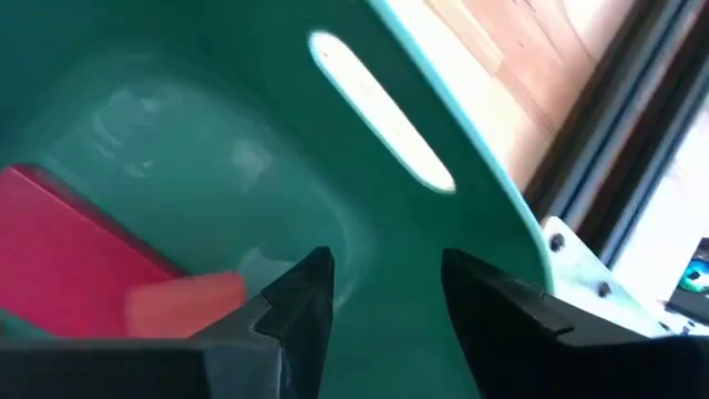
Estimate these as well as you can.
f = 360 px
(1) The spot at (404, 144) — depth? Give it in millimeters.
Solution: 150mm, roughly.
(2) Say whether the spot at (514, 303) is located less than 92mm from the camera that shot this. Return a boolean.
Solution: True
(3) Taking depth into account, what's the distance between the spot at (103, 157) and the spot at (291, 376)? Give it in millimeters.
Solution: Approximately 93mm.
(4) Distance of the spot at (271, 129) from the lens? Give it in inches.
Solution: Depth: 5.1in.
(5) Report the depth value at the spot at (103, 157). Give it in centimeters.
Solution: It's about 11.0cm away.
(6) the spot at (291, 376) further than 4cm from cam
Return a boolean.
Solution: True
